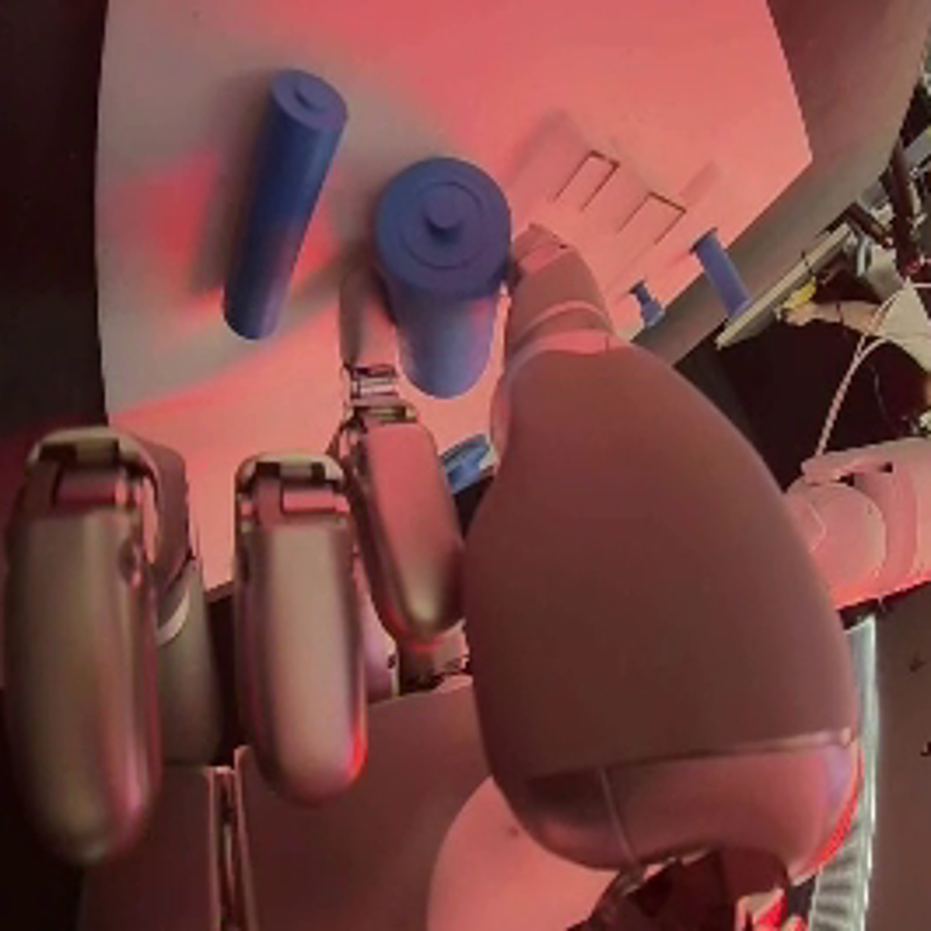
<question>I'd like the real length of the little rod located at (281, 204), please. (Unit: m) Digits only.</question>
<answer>0.049</answer>
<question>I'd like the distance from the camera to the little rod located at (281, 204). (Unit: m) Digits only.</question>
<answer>0.077</answer>
